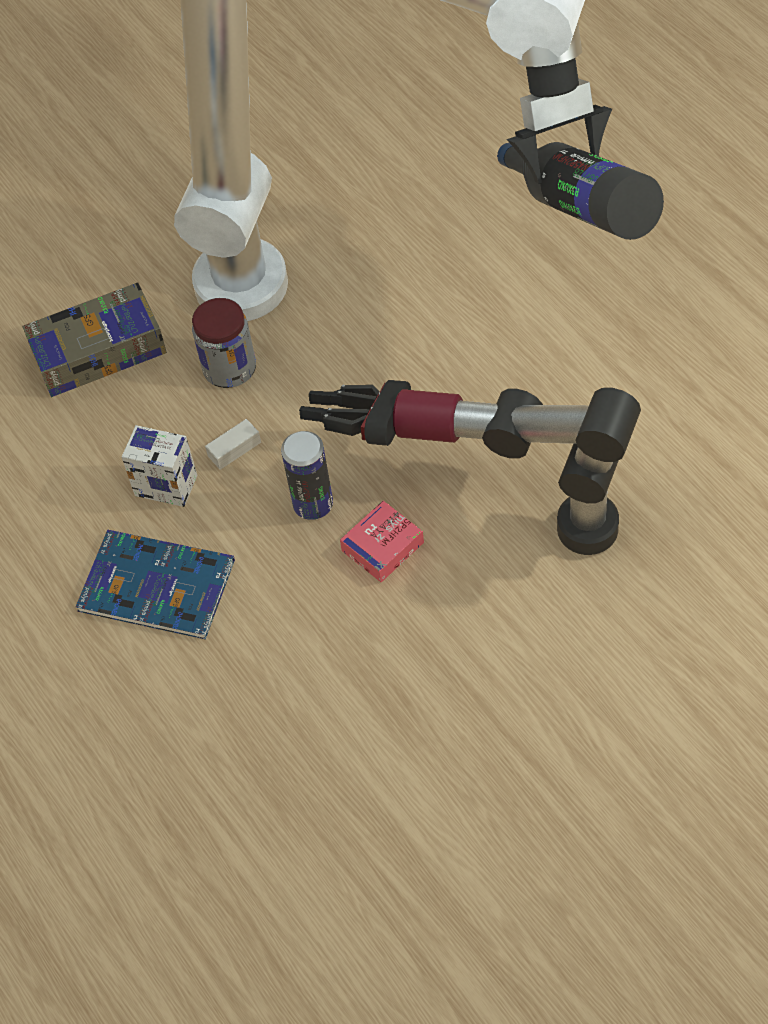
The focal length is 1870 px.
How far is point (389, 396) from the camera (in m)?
2.34
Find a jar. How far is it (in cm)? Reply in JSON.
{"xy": [223, 342], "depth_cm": 245.1}
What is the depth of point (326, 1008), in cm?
207.0
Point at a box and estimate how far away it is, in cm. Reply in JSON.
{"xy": [382, 541], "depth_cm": 235.4}
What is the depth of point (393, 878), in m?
2.15
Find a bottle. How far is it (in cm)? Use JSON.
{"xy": [591, 188], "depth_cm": 213.2}
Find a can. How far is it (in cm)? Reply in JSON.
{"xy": [307, 475], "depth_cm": 232.1}
